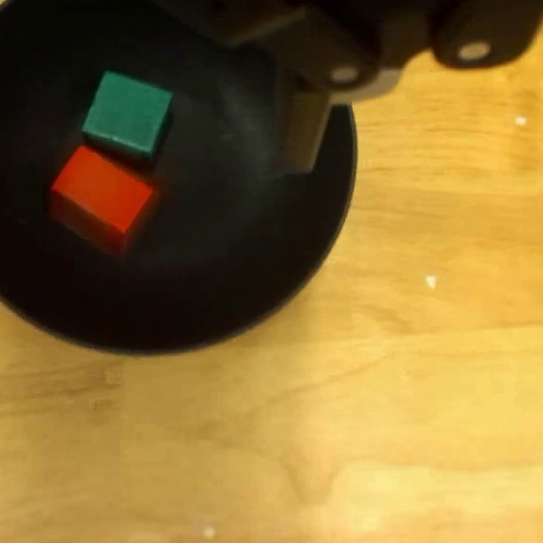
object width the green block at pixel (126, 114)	4 centimetres
